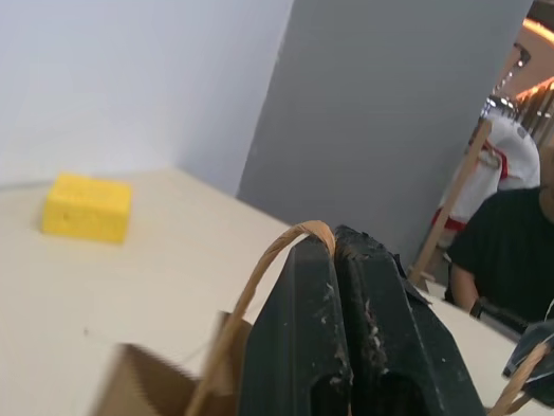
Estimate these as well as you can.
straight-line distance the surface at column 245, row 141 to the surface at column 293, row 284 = 968 millimeters
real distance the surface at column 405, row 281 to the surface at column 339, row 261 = 13 millimeters
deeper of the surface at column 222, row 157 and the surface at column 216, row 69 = the surface at column 222, row 157
